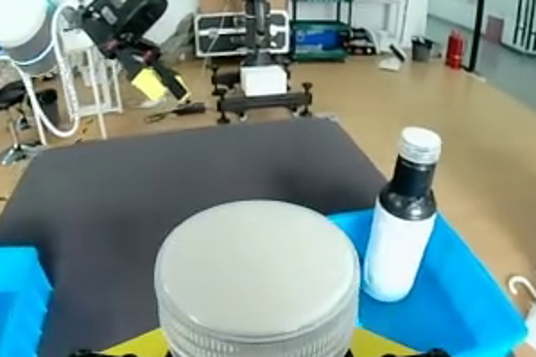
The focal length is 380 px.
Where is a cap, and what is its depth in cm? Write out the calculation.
Location: (255, 277)
Edge pixels: (156, 299), (357, 299)
Size in pixels = 357 - 156 = 201 px
True size ~ 4.2 cm
Depth = focal length * true size / size in pixels = 380 * 4.2 / 201 = 7.9 cm
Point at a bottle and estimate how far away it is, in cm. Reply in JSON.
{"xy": [407, 205], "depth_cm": 35.1}
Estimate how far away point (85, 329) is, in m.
0.38
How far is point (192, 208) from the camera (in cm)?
57.4
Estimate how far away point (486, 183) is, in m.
2.04
